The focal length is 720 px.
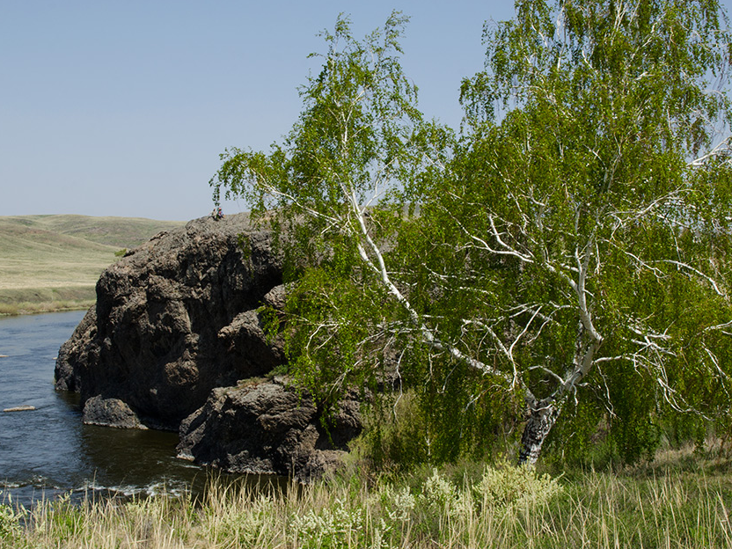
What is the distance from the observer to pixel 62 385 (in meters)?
27.4

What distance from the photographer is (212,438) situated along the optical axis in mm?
18341

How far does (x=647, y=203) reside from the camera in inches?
382

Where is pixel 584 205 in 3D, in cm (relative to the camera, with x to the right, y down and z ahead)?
(310, -98, 1022)

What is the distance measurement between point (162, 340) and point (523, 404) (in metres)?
15.6

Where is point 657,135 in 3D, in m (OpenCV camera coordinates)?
(3.92, -1.86, 9.70)

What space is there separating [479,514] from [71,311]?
5601cm

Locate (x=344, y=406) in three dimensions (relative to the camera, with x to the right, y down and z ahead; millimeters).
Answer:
(-520, 3172, 17115)

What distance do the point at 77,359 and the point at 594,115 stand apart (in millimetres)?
23121

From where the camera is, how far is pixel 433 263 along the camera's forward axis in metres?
11.1

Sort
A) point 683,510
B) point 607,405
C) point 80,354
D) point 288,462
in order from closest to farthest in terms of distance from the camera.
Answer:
point 683,510 < point 607,405 < point 288,462 < point 80,354

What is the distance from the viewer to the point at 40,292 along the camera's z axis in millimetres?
62957

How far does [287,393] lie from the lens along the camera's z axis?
687 inches

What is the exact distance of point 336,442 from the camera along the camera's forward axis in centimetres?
1701

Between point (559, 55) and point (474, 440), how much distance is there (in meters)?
6.69

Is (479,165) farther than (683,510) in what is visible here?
Yes

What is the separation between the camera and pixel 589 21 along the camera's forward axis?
12680 mm

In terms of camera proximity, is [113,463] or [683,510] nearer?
[683,510]

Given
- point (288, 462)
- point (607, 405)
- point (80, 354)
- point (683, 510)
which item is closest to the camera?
point (683, 510)

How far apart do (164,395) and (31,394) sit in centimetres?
673

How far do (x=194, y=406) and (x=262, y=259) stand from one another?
5.35 metres

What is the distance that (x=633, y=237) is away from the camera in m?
10.1

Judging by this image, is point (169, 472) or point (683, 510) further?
point (169, 472)
